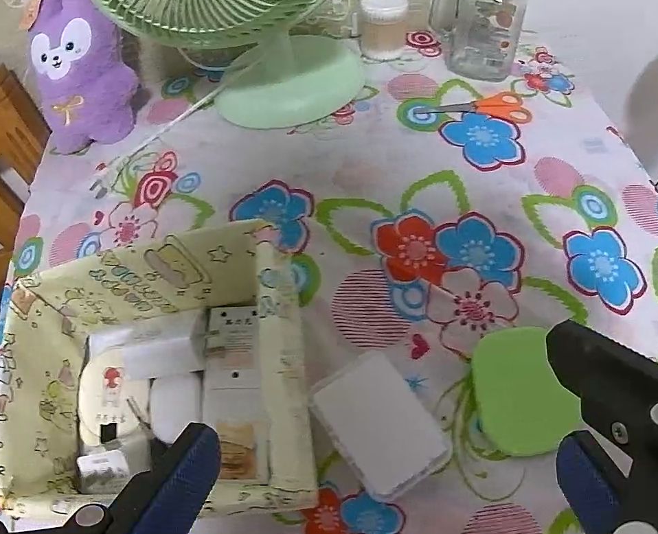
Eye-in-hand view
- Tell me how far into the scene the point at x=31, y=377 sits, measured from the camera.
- It's roughly 23 cm from the lens.
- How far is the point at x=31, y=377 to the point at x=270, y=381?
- Estimated: 19 cm.
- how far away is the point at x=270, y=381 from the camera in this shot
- 19 cm from the camera.
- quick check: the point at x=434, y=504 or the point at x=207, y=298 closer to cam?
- Looks like the point at x=434, y=504.
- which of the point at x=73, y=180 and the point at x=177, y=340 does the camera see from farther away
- The point at x=73, y=180 is the farther one.
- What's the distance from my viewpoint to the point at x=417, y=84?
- The point at x=417, y=84 sits about 44 cm away.
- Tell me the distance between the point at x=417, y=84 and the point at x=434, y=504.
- Approximately 42 cm.
